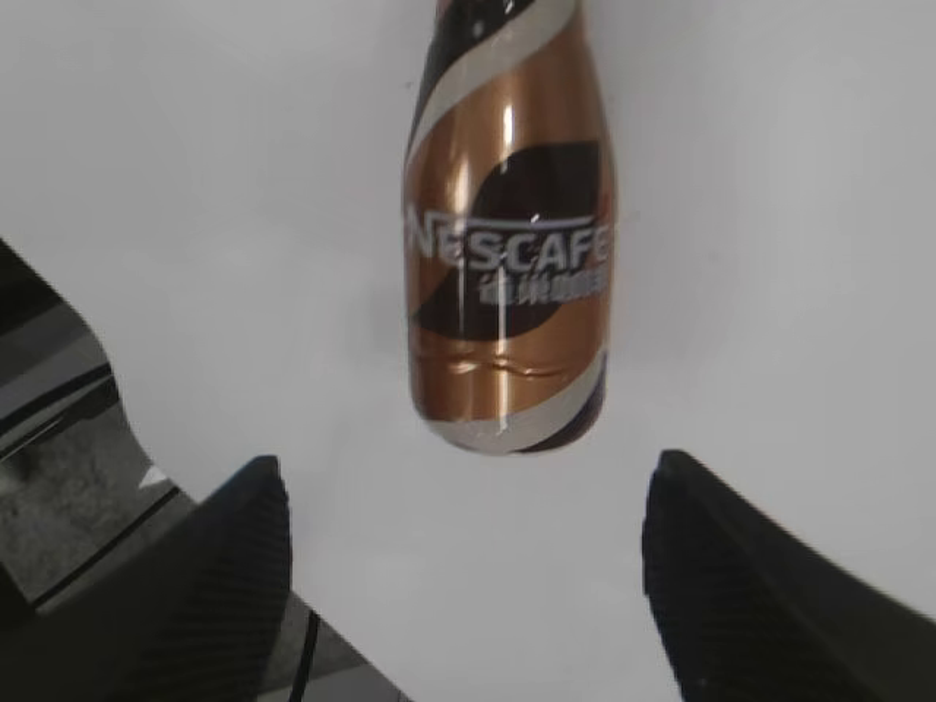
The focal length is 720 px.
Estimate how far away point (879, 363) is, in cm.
24.7
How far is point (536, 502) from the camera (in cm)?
26.8
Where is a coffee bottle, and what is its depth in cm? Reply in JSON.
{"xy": [508, 234], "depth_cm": 17.0}
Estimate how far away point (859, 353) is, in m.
0.24
